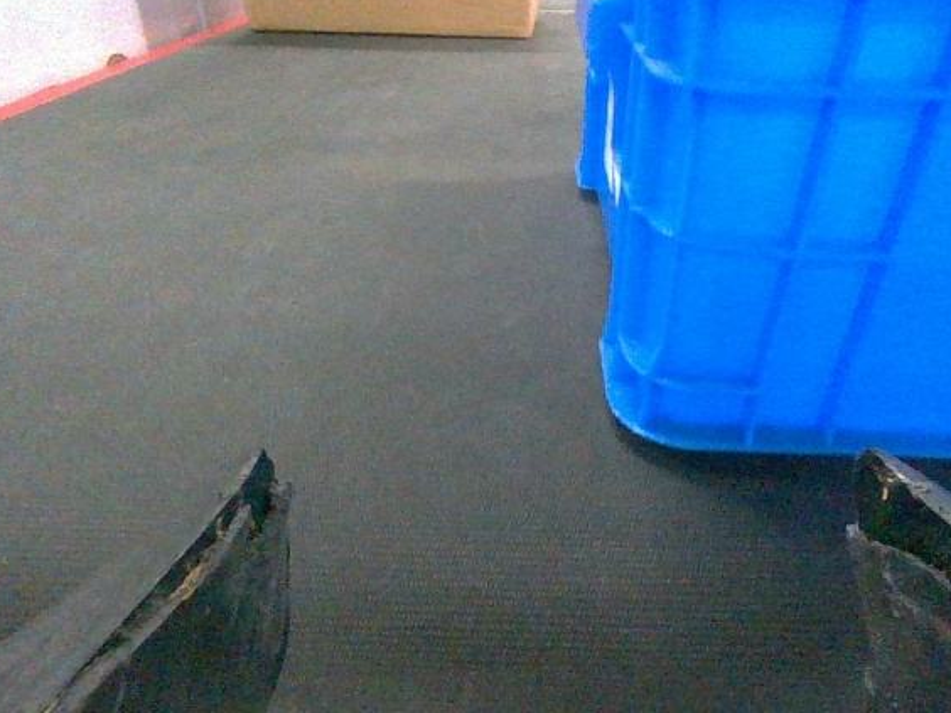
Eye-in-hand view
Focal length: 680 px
<question>which way in the cam pic up or down so the jaws face the big blue crate located at [806, 157]</question>
<answer>Up</answer>
<question>Moving forward 20 centimeters along where it's aimed, does the hand stay short of the big blue crate located at [806, 157]?</question>
<answer>No</answer>
<question>The big blue crate located at [806, 157] left of the gripper?</question>
<answer>No</answer>
